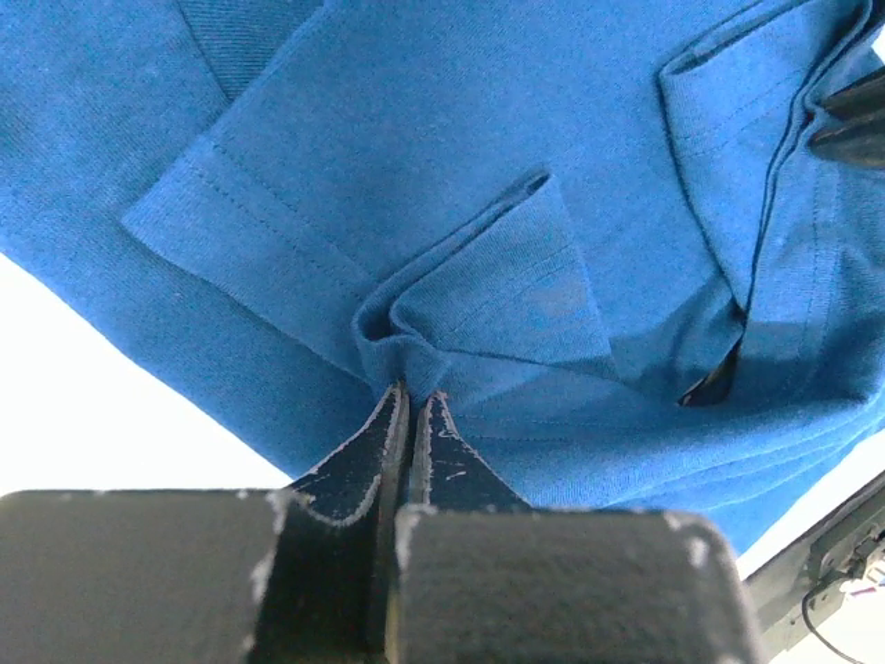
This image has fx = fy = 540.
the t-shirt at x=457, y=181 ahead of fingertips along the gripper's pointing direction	37 millimeters.
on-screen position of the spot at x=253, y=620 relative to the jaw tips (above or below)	Below.
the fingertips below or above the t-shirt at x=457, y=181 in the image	Below.
